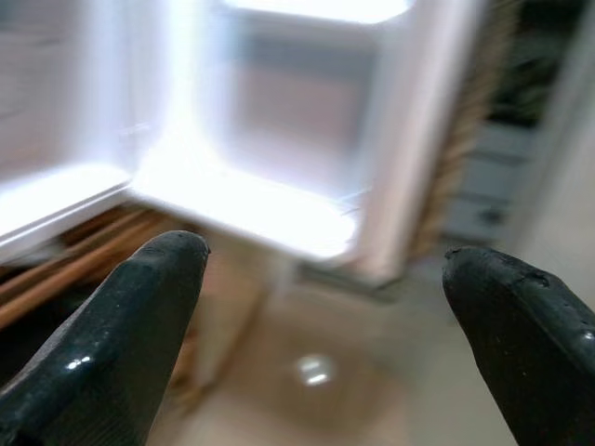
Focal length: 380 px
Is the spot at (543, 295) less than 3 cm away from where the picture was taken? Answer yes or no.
no
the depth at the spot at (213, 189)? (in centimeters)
52.4 cm
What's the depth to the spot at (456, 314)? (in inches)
3.8 in
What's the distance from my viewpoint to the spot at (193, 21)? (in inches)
18.4 in
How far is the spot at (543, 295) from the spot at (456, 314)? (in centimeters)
3.0 cm
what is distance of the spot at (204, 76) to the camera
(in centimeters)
50.0 cm
